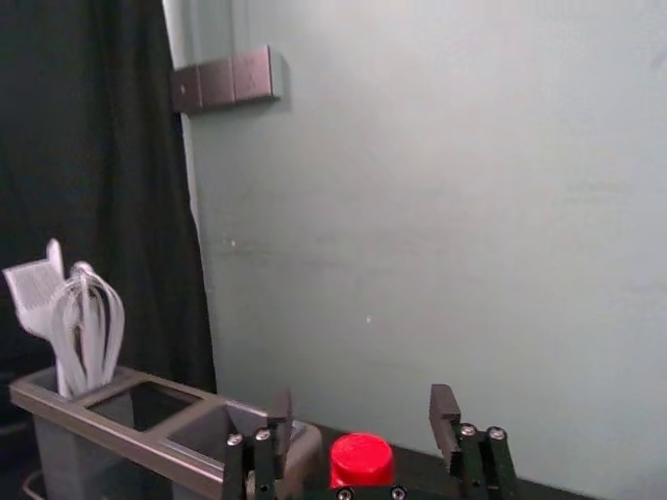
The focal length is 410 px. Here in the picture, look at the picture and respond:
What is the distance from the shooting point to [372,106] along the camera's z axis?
2.362ft

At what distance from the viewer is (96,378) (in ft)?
0.933

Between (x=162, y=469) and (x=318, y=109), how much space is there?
2.217ft

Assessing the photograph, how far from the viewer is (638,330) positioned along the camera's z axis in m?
0.596

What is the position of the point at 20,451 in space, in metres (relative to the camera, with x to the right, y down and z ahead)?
(-0.360, 0.232, 0.470)

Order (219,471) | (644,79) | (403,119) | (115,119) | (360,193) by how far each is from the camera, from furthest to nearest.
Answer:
(115,119), (360,193), (403,119), (644,79), (219,471)

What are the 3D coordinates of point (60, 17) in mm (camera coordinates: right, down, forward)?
(-489, -420, 731)

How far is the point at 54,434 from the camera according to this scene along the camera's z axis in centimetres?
28.3

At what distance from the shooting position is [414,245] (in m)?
0.728

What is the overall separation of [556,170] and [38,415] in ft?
2.206

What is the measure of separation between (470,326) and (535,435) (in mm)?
211

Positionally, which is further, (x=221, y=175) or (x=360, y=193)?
(x=221, y=175)

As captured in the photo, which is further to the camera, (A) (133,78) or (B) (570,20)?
(A) (133,78)

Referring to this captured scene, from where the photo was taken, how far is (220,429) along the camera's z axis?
0.252m

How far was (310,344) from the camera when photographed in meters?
0.861

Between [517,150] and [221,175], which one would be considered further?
[221,175]

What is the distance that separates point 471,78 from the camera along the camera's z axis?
0.641 metres

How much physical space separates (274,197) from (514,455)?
653 millimetres

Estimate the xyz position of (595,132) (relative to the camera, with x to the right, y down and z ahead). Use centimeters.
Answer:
(37.6, -16.9, 58.1)

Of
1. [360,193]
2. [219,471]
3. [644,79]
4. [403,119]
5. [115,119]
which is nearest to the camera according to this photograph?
[219,471]

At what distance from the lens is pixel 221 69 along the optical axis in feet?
2.629

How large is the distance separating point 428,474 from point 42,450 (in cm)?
33.6

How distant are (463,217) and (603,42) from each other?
30.5cm
